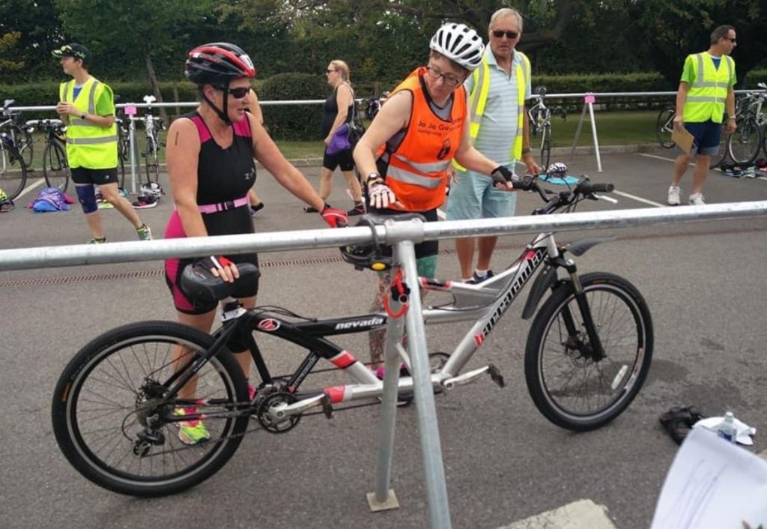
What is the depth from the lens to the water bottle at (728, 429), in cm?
199.5
